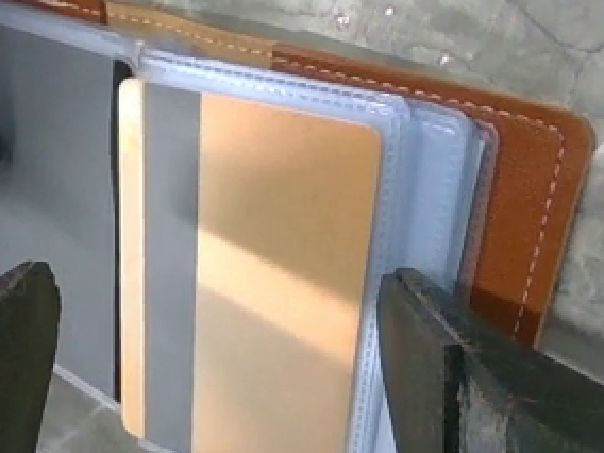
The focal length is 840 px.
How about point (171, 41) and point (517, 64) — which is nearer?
point (517, 64)

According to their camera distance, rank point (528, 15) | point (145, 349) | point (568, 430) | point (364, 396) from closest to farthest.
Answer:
point (568, 430) < point (528, 15) < point (364, 396) < point (145, 349)

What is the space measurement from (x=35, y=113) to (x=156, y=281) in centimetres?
5.2

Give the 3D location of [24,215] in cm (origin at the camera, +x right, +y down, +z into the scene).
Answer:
(-7.0, -0.3, 20.6)

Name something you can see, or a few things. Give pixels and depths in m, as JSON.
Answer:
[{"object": "orange card", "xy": [266, 292], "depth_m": 0.164}]

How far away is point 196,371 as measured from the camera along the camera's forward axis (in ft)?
0.588

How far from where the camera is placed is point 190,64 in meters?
0.164

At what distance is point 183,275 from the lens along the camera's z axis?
17.2 centimetres

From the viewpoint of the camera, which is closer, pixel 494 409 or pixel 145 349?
pixel 494 409

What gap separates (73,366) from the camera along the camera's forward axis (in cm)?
21.2

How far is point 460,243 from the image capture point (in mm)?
149

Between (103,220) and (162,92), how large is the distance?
4.3cm

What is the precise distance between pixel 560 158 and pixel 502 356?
5.0cm

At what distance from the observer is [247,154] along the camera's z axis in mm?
155

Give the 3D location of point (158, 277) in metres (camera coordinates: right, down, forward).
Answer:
(-0.030, 0.011, 0.176)

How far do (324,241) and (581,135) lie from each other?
0.158ft

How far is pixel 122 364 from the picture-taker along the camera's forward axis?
0.189 m

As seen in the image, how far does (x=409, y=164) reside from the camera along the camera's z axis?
0.475 ft
